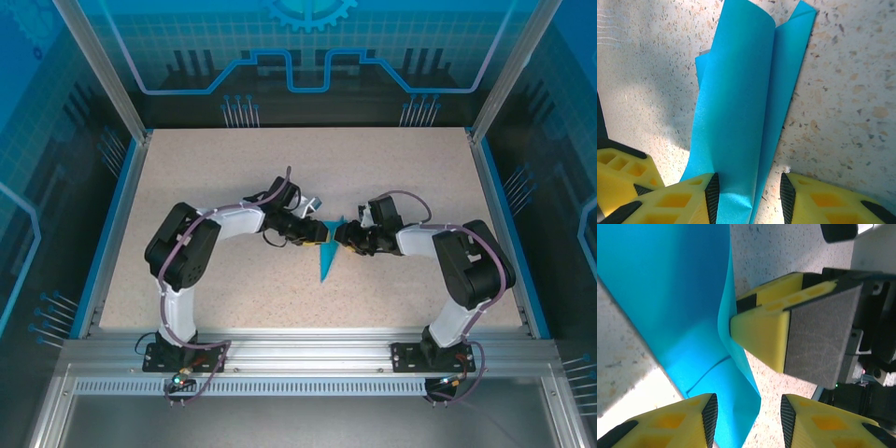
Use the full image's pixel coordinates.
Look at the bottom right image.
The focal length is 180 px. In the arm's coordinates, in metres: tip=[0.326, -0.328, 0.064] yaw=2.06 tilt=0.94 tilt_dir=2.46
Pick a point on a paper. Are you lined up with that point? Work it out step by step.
Paper: pixel (667, 294)
Going straight down, the gripper lands at: (691, 378)
Offset right in the image ≈ -0.013 m
Offset up in the image ≈ 0.056 m
Image right, in the arm's axes = (cos(yaw), sin(yaw)) = (cos(2.06), sin(2.06)) = (-0.470, 0.883)
Image up, in the arm's axes = (-sin(yaw), cos(yaw)) = (-0.883, -0.470)
Move = offset right × image right + offset up × image up = -0.013 × (-0.470, 0.883) + 0.056 × (-0.883, -0.470) = (-0.043, -0.038) m
Goal = tip + move = (0.326, -0.328) + (-0.043, -0.038) = (0.283, -0.366) m
Distance to move = √((-0.043)² + (-0.038)²) = 0.057 m
Lined up (within 0.02 m)? 0.057 ≥ 0.02, so no
